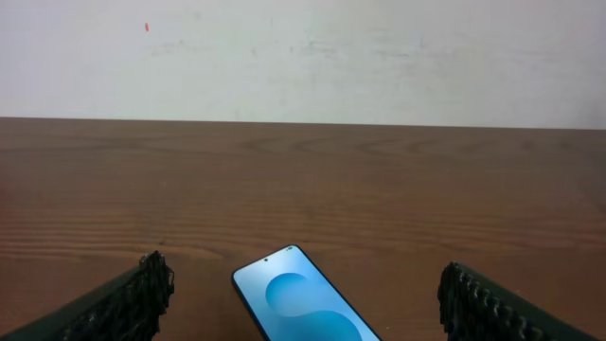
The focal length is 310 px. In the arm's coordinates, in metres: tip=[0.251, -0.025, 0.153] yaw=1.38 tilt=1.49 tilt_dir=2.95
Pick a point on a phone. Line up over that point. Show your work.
Phone: pixel (299, 309)
Where the gripper would land: below the picture
Error right in the picture ≈ 0.005 m
Error up in the picture ≈ 0.100 m
Picture right, in the arm's axes = (cos(yaw), sin(yaw)) = (cos(1.38), sin(1.38)) = (0.190, 0.982)
Picture up, in the arm's axes = (-sin(yaw), cos(yaw)) = (-0.982, 0.190)
Move = error right × picture right + error up × picture up = 0.005 × (0.190, 0.982) + 0.100 × (-0.982, 0.190) = (-0.097, 0.024) m
New position = tip + move = (0.251, -0.025) + (-0.097, 0.024) = (0.154, -0.001) m
Length of the move = √((-0.097)² + 0.024²) = 0.100 m
Already lined up (within 0.02 m)? 0.100 ≥ 0.02, so no
